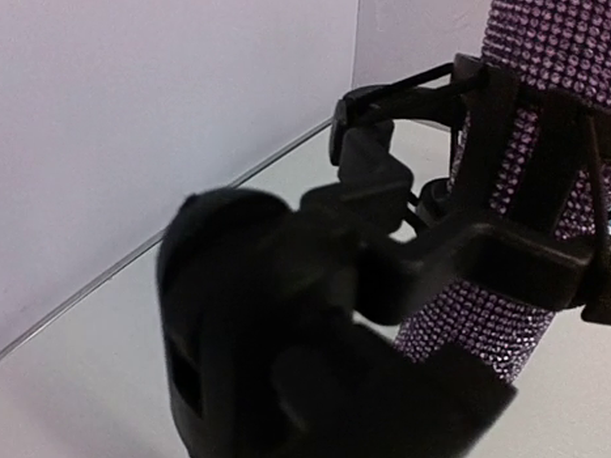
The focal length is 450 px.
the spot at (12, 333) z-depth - 0.401 m
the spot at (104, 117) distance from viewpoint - 0.429 m
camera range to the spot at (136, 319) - 0.430 m
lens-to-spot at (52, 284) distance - 0.436 m
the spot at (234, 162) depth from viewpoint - 0.665 m
